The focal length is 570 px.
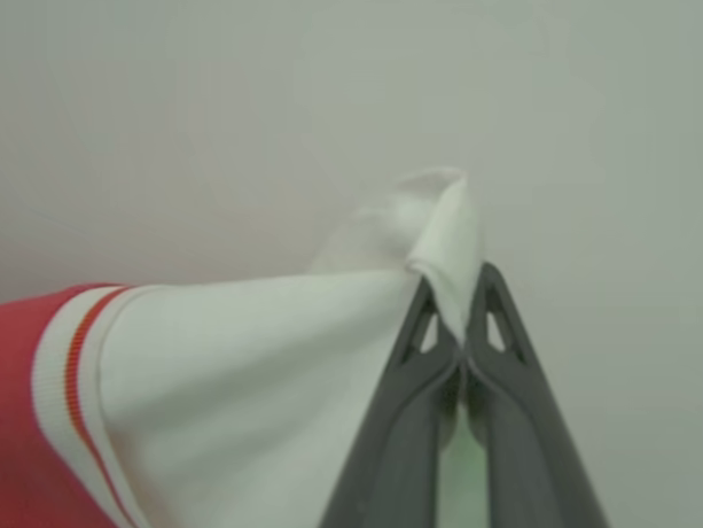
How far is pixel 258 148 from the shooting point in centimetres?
27.6

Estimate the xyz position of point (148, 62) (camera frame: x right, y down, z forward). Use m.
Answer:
(-0.092, -0.093, 0.275)

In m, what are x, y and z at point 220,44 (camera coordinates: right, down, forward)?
(-0.058, -0.099, 0.263)

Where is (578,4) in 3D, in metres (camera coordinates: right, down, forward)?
(0.093, -0.109, 0.218)

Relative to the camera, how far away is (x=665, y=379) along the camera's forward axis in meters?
0.27

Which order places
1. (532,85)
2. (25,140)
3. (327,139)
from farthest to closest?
(25,140), (327,139), (532,85)

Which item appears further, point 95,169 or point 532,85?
point 95,169

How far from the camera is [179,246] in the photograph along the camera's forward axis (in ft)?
1.00

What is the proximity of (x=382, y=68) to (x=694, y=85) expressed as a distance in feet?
0.45

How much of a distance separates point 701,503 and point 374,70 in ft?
0.97

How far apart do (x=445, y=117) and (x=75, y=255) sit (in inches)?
8.13

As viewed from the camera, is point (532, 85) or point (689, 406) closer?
point (532, 85)

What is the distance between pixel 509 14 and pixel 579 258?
11.7cm

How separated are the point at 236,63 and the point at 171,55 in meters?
0.03

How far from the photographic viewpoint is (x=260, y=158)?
10.94 inches

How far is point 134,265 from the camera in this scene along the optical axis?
31.5 centimetres

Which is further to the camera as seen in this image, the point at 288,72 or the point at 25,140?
the point at 25,140

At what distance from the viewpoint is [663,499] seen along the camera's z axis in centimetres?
29.6

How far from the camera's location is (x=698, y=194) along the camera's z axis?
234mm

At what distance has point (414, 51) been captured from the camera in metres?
0.24

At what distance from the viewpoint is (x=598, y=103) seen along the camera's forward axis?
0.758ft

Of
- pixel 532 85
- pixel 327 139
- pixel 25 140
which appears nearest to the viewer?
pixel 532 85

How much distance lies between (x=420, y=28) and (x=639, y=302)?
0.17 m
